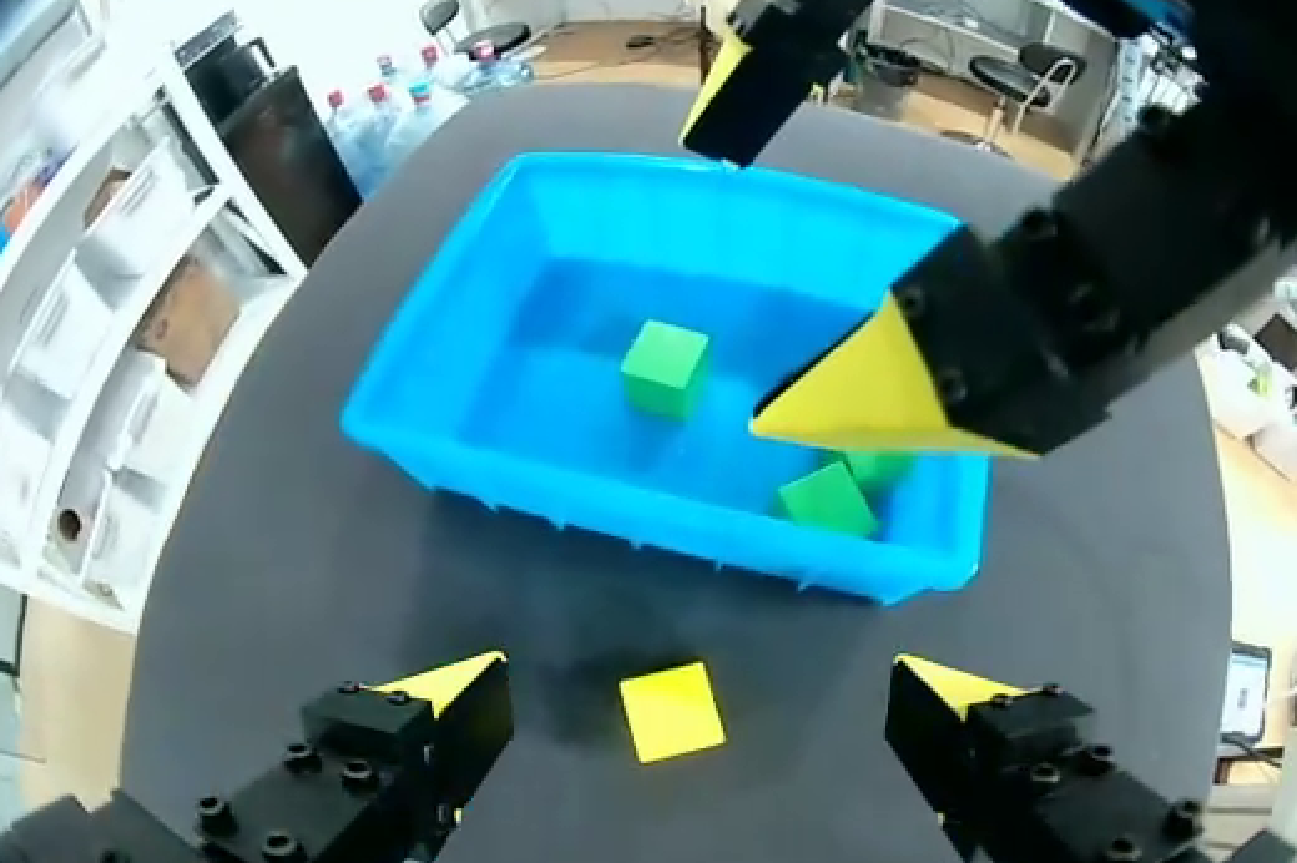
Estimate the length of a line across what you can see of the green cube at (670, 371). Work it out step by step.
True span ~ 3.2 cm
Endpoints: (625, 360), (700, 379)
Apparent span = sqrt((700 - 625)**2 + (379 - 360)**2) = 77 px
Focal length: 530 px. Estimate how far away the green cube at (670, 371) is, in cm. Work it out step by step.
Distance from the camera = focal length * true span / apparent span = 530 * 3.2 / 77 = 22.0 cm
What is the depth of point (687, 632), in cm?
20.5
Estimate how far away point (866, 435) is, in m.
0.068
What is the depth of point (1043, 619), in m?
0.202
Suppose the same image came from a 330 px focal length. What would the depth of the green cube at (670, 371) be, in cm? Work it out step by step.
Distance from the camera = focal length * true span / apparent span = 330 * 3.2 / 77 = 13.7 cm
